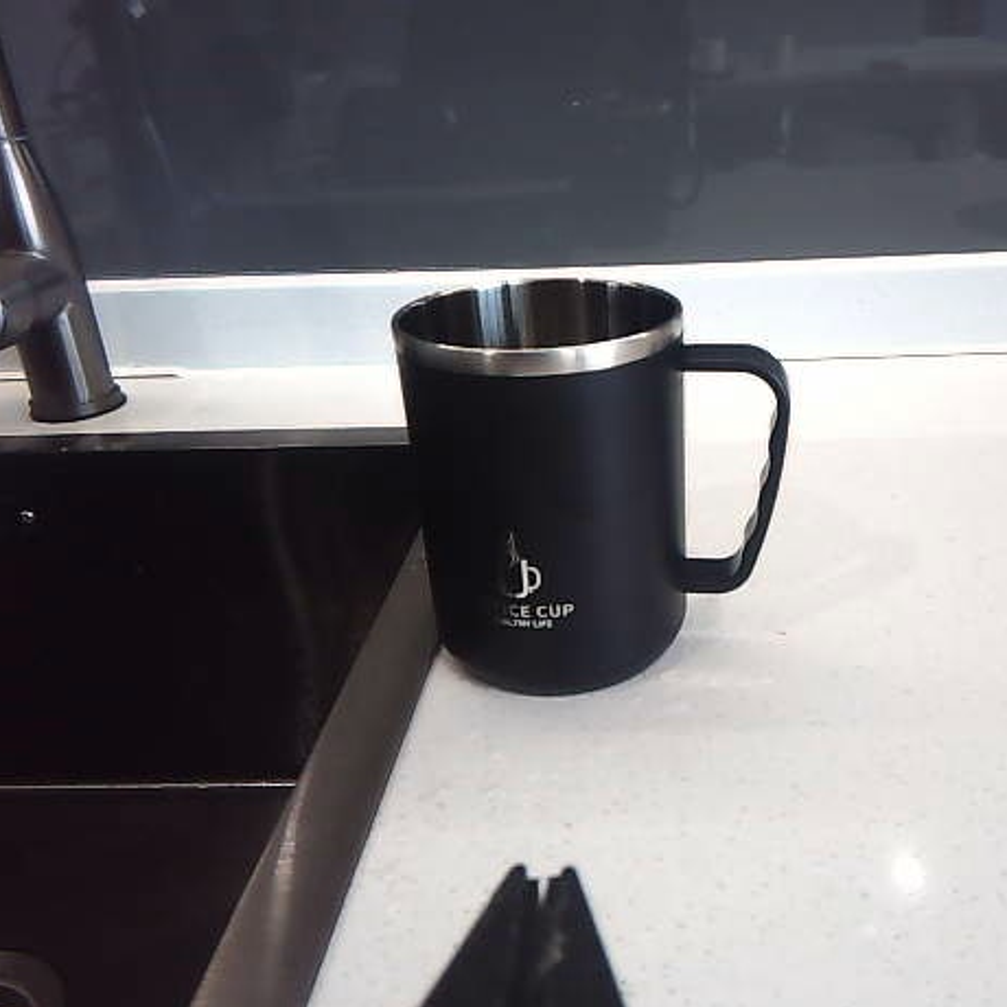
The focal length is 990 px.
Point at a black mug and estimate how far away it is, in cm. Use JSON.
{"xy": [559, 493], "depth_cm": 25.3}
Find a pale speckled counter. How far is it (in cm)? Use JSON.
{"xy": [981, 725], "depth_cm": 28.1}
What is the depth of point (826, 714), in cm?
28.8
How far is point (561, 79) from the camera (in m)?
0.554
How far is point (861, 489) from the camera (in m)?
0.429
